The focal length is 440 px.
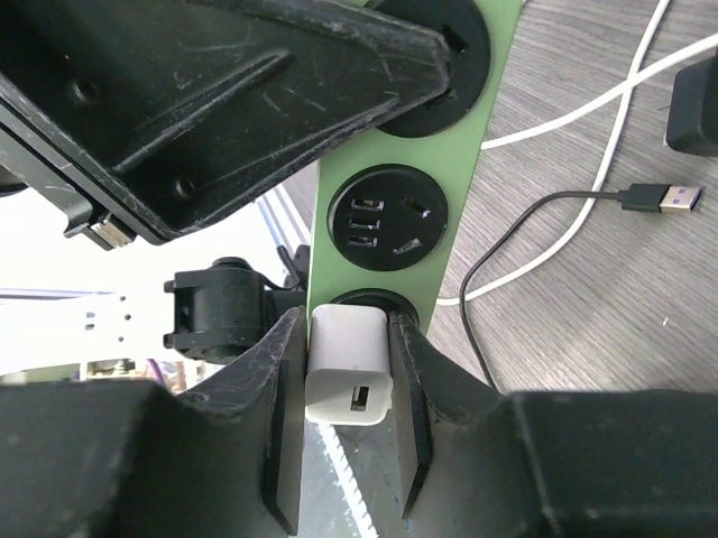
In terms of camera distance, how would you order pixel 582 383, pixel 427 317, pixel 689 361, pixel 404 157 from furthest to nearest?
pixel 582 383
pixel 689 361
pixel 427 317
pixel 404 157

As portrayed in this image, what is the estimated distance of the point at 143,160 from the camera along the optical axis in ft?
0.340

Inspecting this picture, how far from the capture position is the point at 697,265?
0.191 m

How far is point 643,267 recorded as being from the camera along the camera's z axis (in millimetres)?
209

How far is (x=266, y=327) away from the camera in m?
0.388

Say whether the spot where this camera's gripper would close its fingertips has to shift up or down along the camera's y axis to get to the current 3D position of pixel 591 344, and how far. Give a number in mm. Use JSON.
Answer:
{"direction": "down", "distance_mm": 22}

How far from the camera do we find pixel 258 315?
38.0cm

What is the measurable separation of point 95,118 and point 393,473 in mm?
331

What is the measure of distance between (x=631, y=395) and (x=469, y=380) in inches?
2.13

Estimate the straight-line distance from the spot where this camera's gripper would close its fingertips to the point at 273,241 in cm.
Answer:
47.0

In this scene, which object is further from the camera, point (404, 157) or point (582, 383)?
point (582, 383)

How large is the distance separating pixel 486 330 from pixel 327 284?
0.176 metres

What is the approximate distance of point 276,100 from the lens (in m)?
0.101

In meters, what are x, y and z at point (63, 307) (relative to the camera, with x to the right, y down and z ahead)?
(-0.241, 0.032, 0.353)

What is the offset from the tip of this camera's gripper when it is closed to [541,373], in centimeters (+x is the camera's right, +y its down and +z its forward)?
(10.6, 4.2, 10.1)

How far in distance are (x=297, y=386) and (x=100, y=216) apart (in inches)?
2.62

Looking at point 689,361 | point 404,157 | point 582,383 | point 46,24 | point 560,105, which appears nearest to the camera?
point 46,24

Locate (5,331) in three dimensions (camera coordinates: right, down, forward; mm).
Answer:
(-277, 49, 339)

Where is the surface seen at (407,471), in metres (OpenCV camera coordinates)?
(0.010, 0.044, 0.095)

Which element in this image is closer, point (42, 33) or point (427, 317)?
point (42, 33)

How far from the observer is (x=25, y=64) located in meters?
0.086

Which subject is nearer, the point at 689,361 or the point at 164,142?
the point at 164,142

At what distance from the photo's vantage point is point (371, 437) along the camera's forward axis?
1.240ft

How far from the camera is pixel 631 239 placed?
21.5 centimetres

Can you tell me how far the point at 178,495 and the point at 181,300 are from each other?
1.142 ft

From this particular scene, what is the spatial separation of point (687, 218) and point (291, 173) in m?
0.184

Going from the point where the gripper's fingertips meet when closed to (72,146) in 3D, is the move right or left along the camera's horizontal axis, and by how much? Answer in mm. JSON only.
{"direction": "left", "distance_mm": 59}
